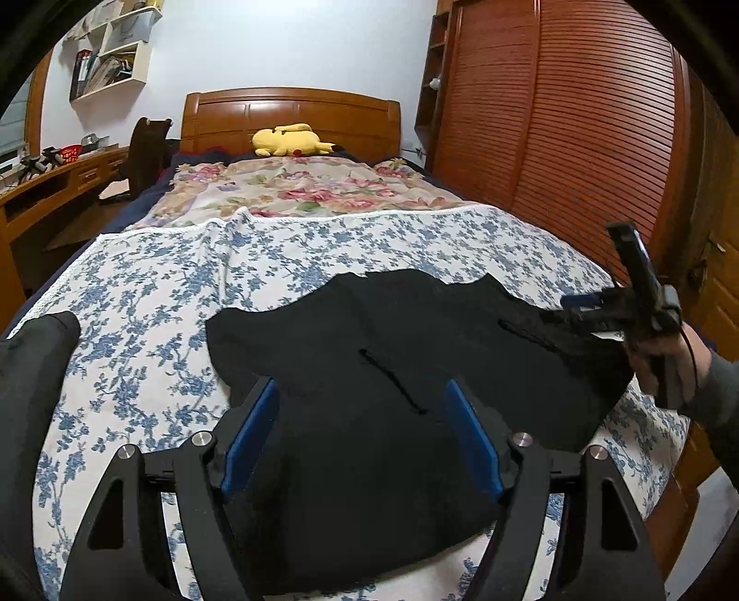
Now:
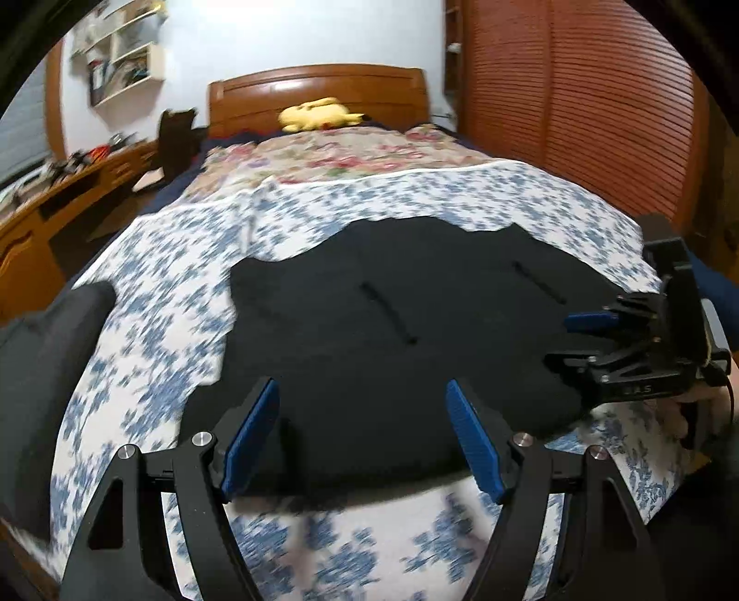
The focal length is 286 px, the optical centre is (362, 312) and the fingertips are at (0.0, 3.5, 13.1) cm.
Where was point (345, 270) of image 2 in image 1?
[336, 332]
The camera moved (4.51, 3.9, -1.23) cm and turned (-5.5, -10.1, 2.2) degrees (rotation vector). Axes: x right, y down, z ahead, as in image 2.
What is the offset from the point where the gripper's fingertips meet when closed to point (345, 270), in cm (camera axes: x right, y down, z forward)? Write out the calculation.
Same point in image 1: (336, 332)
Lens distortion: small
Without the rotation = (336, 332) rotated by (5.5, 10.1, -2.2) degrees = (387, 304)
Shift in x = 387 - 345 = 42 px
Pixels from centre = 387 - 362 = 25 px
Depth = (focal length * move right - pixels from centre * move ahead) / shift = (286 * 4.51 - 25 * (-1.23)) / 42 = (1289.86 - (-30.75)) / 42 = 1320.61 / 42 = 31.4 cm
Right of the camera = (x - centre x) * depth / focal length = (345 - 362) * 31.4 / 286 = -1.9 cm
Down from the camera = (y - centre y) * depth / focal length = (270 - 312) * 31.4 / 286 = -4.6 cm
From the fingertips = (right, down, depth) - fingertips = (-1.9, -4.6, 31.4) - (0.0, 3.5, 13.1) = (-1.9, -8.1, 18.3) cm
Would closing now pinch that exact spot? no
